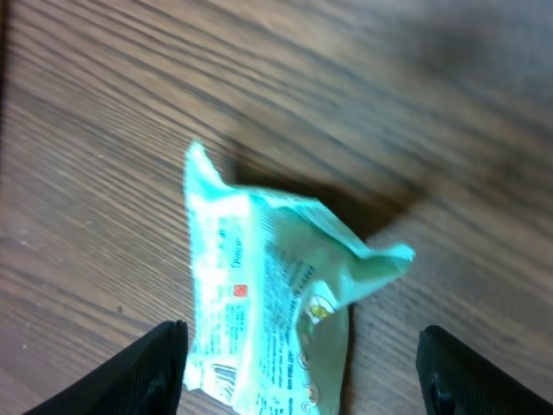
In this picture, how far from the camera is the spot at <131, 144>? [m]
0.166 meters
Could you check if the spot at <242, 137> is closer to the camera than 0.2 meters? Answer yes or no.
yes
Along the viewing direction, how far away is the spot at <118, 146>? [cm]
16.9 centimeters
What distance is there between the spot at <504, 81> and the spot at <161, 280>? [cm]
16.3 centimeters
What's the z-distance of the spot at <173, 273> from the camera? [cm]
18.1 centimeters
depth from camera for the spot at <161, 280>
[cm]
18.5 centimeters
